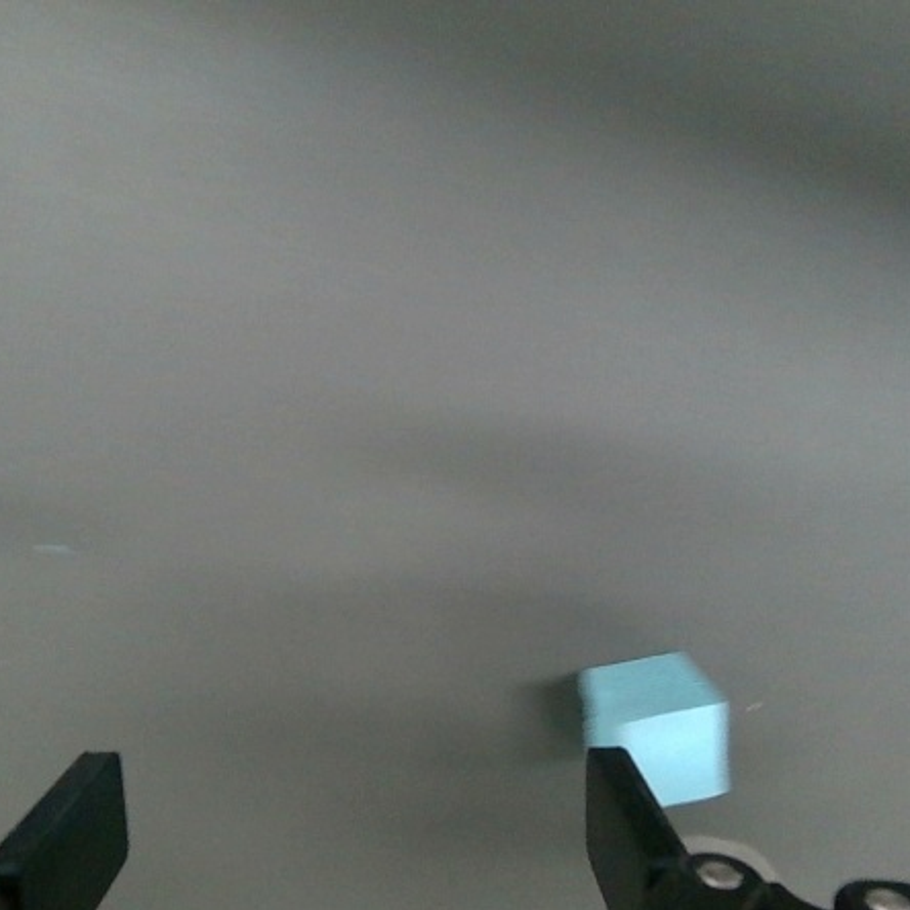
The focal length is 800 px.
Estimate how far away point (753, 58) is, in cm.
38.3
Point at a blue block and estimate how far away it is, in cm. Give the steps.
Location: (654, 708)
Endpoints: (643, 658), (671, 805)
Span in the image = √((671 − 643)² + (805 − 658)²) = 150 px
Actual span ≈ 9.0 cm
Distance from the camera = focal length × actual span ÷ span in the image = 800 × 9.0 ÷ 150 = 48.0 cm
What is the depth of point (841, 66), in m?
0.389
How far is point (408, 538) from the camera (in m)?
0.439
